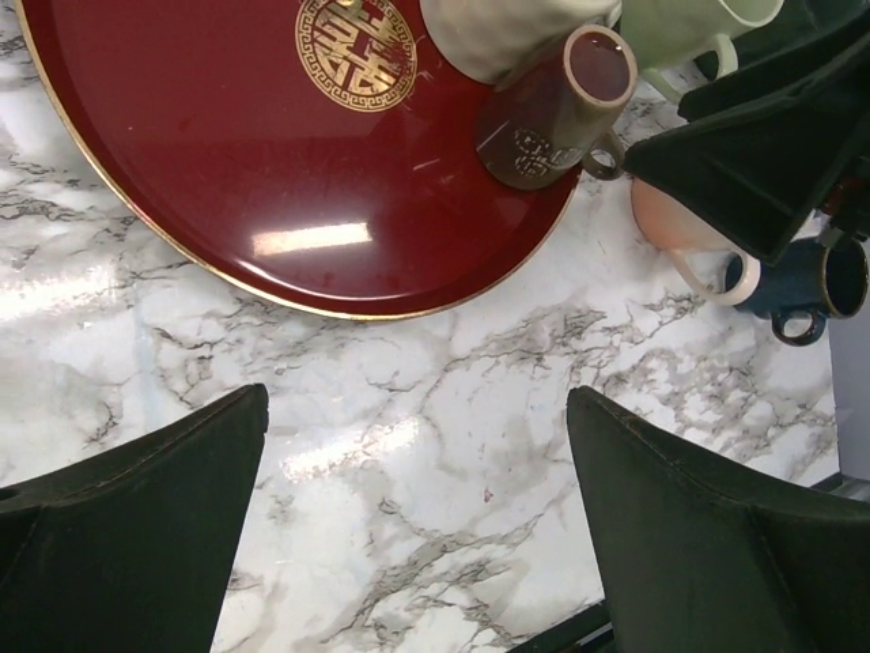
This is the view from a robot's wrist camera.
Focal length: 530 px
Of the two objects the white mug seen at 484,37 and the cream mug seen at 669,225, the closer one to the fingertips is the white mug.
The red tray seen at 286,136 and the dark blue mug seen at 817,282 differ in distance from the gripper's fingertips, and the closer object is the red tray.
